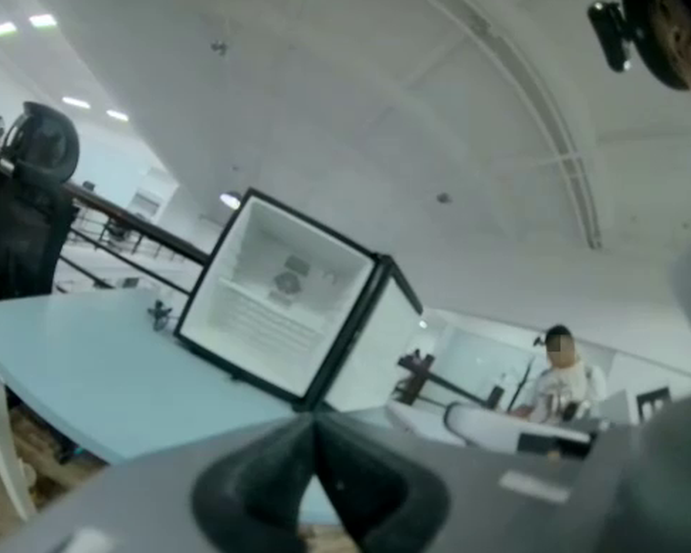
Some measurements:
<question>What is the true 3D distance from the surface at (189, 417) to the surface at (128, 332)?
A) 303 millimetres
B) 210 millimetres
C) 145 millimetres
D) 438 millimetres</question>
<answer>A)</answer>
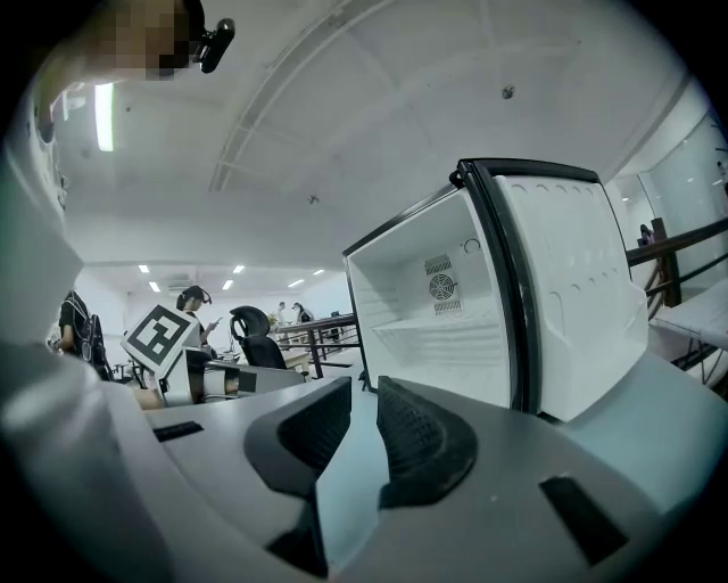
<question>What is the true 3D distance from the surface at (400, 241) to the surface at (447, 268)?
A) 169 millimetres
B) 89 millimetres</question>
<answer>A)</answer>
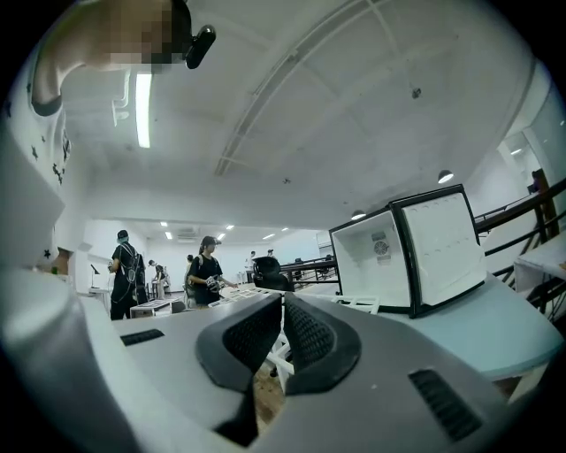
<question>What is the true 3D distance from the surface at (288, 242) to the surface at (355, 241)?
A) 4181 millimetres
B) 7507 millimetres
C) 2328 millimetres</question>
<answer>A)</answer>
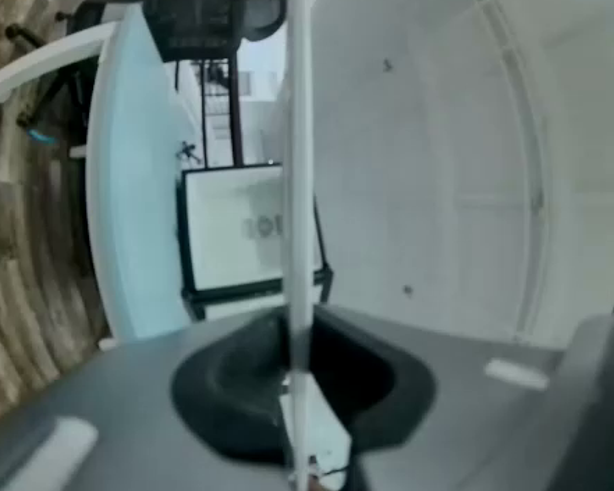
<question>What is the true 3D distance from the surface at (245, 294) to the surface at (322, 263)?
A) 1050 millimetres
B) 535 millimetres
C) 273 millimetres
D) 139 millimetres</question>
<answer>C)</answer>
